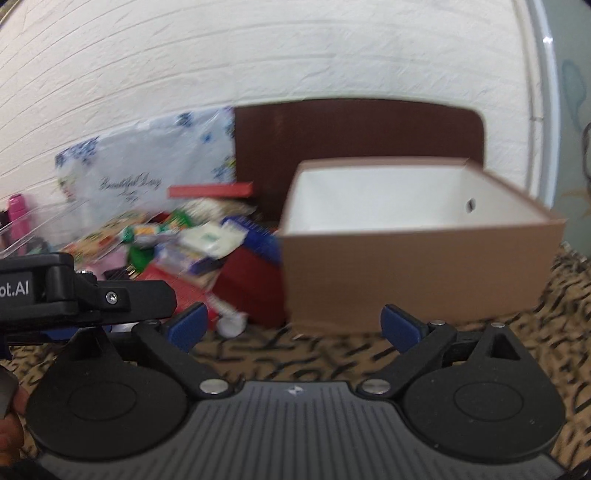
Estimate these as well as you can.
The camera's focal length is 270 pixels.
<question>Need depth of the dark brown board at (351,140) from the camera. I need it in centimetres. Leave out the unit.</question>
<answer>45.4</answer>
<question>I'd like the distance from the camera to the spot at pixel (290,68). I need it in centimetres. Leave out the unit.</question>
<answer>43.7</answer>
<question>What's the camera's distance to the spot at pixel (342,228) in centimetres? Leave out the unit.</question>
<answer>48.2</answer>
<question>Depth of the spot at pixel (451,109) from the viewer in centimetres? Leave out the unit.</question>
<answer>41.7</answer>
<question>How far does the camera sit from the spot at pixel (424,212) in centimetres? Leave out the unit.</question>
<answer>45.7</answer>
<question>So how far away from us is the spot at pixel (419,280) in this picture in centimetres? Leave out the unit.</question>
<answer>22.0</answer>
<question>Camera-to-spot at pixel (339,86) range in centimetres? Leave out the unit.</question>
<answer>45.0</answer>
<question>I'm wondering how far the dark brown board at (351,140) is from the spot at pixel (424,212). I need it in centimetres. Leave out the unit.</question>
<answer>18.3</answer>
